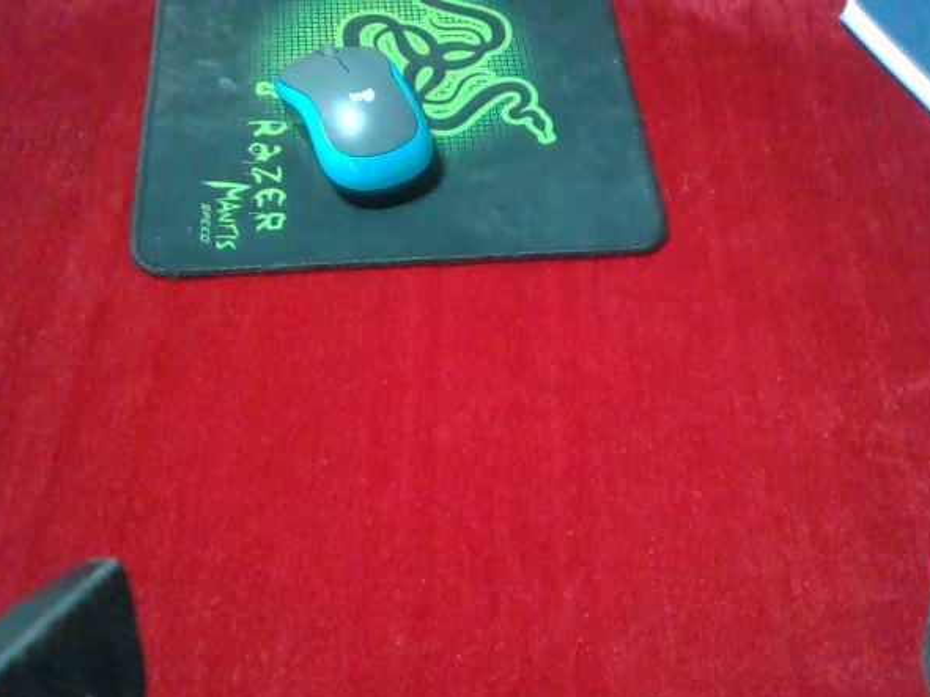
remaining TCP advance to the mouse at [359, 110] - 0.343 m
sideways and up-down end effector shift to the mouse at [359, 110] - 0.063 m left; 0.020 m up
